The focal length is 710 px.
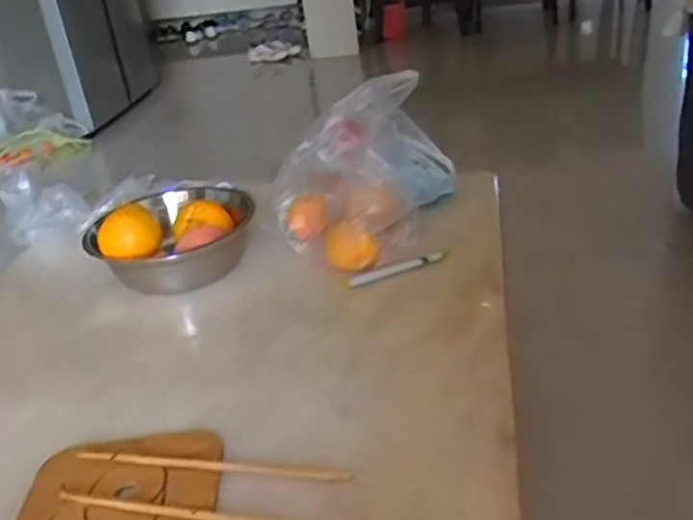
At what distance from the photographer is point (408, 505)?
0.532 meters

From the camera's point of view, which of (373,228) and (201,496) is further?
(373,228)

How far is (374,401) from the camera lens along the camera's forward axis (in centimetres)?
65.3

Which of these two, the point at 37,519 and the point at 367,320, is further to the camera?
the point at 367,320

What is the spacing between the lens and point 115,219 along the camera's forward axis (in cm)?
83.9

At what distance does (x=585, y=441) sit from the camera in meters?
1.082

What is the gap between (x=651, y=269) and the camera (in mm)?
1529

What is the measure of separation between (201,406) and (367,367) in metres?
0.166

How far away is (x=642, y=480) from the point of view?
1022mm

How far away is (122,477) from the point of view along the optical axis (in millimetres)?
589

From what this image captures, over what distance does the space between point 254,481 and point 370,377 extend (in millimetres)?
165

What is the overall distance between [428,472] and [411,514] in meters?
0.044

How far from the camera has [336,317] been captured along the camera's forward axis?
0.798 metres

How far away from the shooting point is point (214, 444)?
0.618 meters

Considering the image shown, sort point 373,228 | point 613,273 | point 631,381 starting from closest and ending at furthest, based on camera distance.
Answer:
point 373,228 < point 631,381 < point 613,273

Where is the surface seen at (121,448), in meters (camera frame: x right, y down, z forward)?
(-0.194, 0.162, 0.611)

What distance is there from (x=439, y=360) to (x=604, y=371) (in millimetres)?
641

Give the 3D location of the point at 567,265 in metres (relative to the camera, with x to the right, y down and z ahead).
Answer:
(0.561, 0.013, 1.799)

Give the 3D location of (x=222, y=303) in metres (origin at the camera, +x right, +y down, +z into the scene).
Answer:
(-0.158, 0.056, 0.905)

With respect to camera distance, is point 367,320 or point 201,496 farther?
point 367,320

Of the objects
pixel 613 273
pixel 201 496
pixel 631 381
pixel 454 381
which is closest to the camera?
pixel 201 496

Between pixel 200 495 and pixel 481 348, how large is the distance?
0.305 m

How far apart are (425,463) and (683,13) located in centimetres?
159.3
